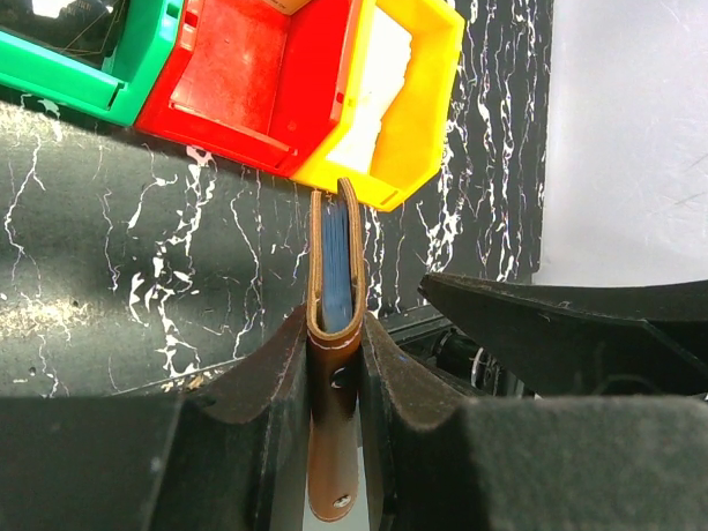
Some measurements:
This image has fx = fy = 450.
Input: how far away is the point at (209, 221) from the camera in this shot
Output: 0.348 meters
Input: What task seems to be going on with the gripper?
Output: The gripper seems to be holding a slim brown item near some coloured bins, perhaps to move it or place it in one.
Input: Out of the point at (468, 44) and the brown card holder seen at (333, 366), which is closer in?
Output: the brown card holder seen at (333, 366)
Input: i need the depth for the point at (23, 25)
Output: 0.247 meters
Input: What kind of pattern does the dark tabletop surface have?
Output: It has irregular white, vein-like streaks that resemble marble.
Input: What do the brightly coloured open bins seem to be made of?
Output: Glossy plastic
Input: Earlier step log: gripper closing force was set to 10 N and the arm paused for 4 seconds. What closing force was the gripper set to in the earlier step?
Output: The gripper's closing force was set to 10 N.
Input: i need the depth for the point at (67, 12)
Output: 0.258 meters
